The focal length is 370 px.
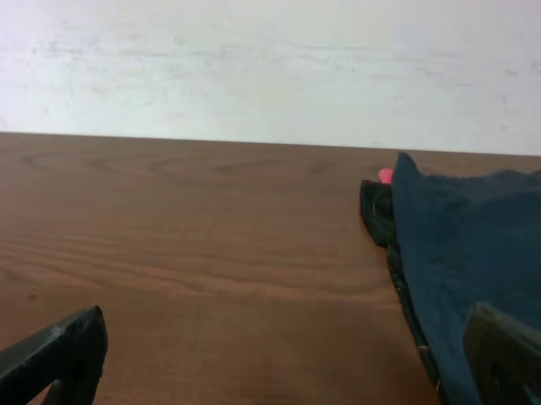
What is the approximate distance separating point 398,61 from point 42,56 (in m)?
0.55

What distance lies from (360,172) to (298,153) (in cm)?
10.8

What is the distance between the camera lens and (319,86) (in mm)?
555

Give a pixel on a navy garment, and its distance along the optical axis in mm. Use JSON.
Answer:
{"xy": [511, 259], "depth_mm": 331}

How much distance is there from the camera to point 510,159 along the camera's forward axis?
1.835 feet

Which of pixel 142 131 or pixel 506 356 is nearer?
pixel 506 356

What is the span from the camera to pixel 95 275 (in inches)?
13.68

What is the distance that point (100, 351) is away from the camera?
96mm

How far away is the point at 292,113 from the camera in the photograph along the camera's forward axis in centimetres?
58.2

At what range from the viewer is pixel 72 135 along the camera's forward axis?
647mm

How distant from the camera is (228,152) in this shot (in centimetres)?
58.5

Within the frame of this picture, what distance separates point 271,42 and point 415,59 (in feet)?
0.69

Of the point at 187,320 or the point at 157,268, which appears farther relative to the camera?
the point at 157,268

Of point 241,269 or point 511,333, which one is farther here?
point 241,269

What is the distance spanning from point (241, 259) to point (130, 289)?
0.346 ft

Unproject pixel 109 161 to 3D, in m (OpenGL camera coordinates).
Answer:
(-0.241, 0.062, -0.557)

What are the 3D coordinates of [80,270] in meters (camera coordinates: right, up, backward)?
(-0.181, -0.065, -0.354)

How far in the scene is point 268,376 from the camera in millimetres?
259
